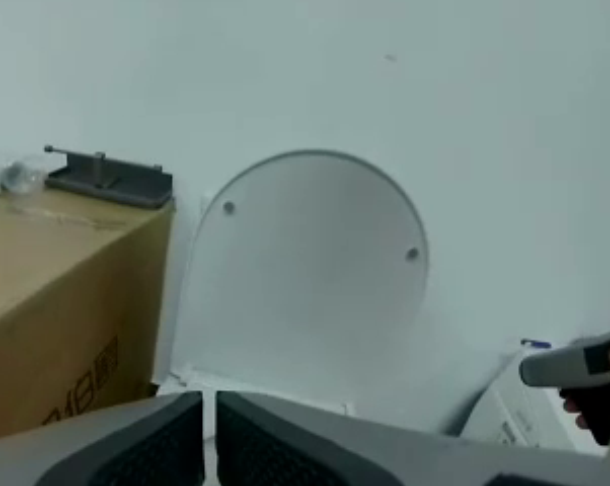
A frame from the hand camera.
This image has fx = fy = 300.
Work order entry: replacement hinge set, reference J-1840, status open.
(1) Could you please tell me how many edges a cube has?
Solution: Twelve edges.
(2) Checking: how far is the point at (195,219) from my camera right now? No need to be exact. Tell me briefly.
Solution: The scene depth at the point at (195,219) is 0.65 meters.
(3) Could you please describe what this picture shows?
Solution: The picture shows a raised white toilet seat or lid against a pale wall, with a cardboard box on the left holding a dark grey object, a hand-held device on the right, and dark gripper fingers at the bottom.
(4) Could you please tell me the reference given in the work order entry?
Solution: The reference in the work order entry is J-1840.
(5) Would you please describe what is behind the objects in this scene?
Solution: There is a plain, pale wall behind the objects.
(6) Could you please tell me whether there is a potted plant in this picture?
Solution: No, there is no potted plant in the picture.
